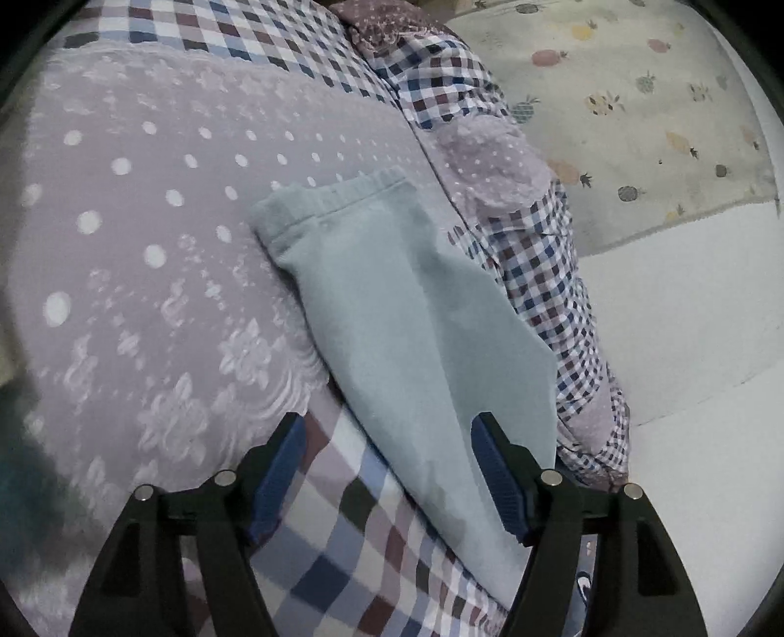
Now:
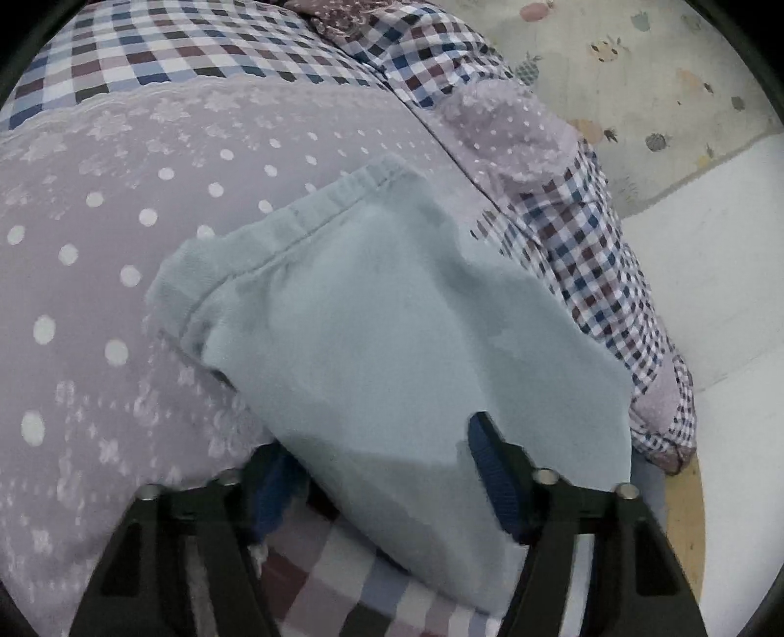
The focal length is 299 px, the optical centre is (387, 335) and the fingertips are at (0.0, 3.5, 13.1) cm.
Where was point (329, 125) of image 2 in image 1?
[353, 131]
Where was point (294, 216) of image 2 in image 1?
[332, 193]
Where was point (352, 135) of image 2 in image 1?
[368, 143]
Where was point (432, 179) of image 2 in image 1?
[422, 192]
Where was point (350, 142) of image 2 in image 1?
[366, 149]
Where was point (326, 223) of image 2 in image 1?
[350, 204]
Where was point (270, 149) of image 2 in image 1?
[316, 141]
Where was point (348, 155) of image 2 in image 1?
[364, 160]
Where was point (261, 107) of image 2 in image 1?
[311, 105]
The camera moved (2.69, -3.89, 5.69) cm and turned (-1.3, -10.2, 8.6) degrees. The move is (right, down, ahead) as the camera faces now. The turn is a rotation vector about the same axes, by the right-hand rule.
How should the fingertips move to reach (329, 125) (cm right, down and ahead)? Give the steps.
Same point in image 1: (353, 131)
Lens distortion: large, but it mostly cancels out here
Without the rotation = (353, 131) rotated by (1.3, 10.2, -8.6) degrees = (375, 127)
Parallax in x = 375 − 329 = 46 px
Pixels from centre = 375 − 387 = -12 px
Depth = (focal length × move right − pixels from centre × move ahead) ÷ parallax = (299 × 2.69 − (-12) × 5.69) ÷ 46 = (804.31 − (-68.28)) ÷ 46 = 872.59 ÷ 46 = 19.0 cm
Right of the camera ≈ -4.6 cm
Down from the camera ≈ -16.5 cm
Offset = (right, down, depth) − fingertips = (-4.6, -16.5, 19.0) − (0.0, 3.5, 13.1) = (-4.6, -20.0, 5.9) cm
Between the fingers? no
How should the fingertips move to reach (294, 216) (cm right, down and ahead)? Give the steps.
Same point in image 1: (332, 193)
Lens distortion: small
Without the rotation = (332, 193) rotated by (1.3, 10.2, -8.6) degrees = (365, 194)
Parallax in x = 365 − 294 = 71 px
Pixels from centre = 365 − 387 = -22 px
Depth = (focal length × move right − pixels from centre × move ahead) ÷ parallax = (299 × 2.69 − (-22) × 5.69) ÷ 71 = (804.31 − (-125.18)) ÷ 71 = 929.49 ÷ 71 = 13.1 cm
Right of the camera ≈ -4.5 cm
Down from the camera ≈ -5.7 cm
Offset = (right, down, depth) − fingertips = (-4.5, -5.7, 13.1) − (0.0, 3.5, 13.1) = (-4.5, -9.2, 0.0) cm
Between the fingers? no
